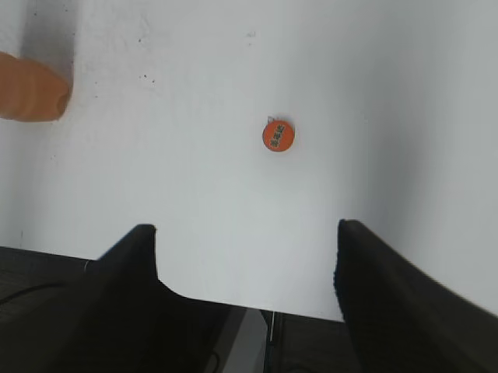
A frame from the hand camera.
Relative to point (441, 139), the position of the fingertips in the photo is lower.
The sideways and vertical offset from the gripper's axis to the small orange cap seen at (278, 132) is 3.4 cm to the right and 3.8 cm down.
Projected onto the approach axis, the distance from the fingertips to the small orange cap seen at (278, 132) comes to 23.4 cm.
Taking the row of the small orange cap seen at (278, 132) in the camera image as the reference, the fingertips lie below it.
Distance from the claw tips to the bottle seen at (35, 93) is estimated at 31.2 cm.
